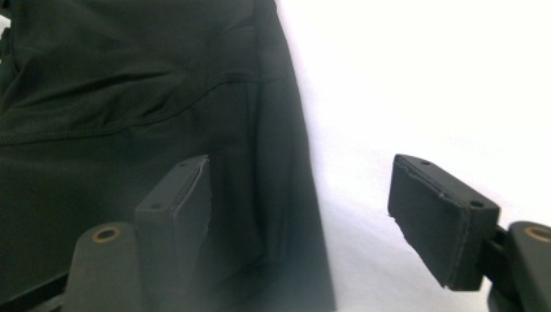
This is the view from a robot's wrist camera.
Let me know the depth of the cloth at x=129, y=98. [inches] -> approximately 8.9 inches
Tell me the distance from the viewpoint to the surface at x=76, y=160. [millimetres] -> approximately 207 millimetres
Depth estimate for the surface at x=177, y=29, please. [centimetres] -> approximately 24.3 centimetres
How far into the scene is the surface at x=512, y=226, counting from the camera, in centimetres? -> approximately 6.2 centimetres
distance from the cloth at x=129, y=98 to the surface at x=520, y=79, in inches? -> approximately 10.7 inches
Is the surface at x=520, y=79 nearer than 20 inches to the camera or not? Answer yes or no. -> yes
